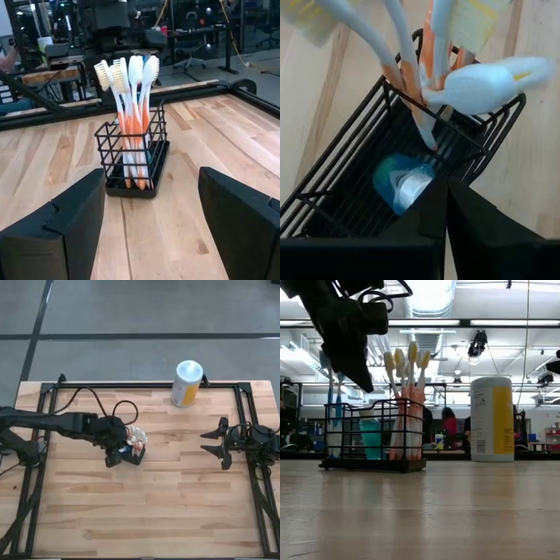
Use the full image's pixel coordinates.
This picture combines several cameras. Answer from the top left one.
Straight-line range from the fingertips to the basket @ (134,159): 23.6 cm.
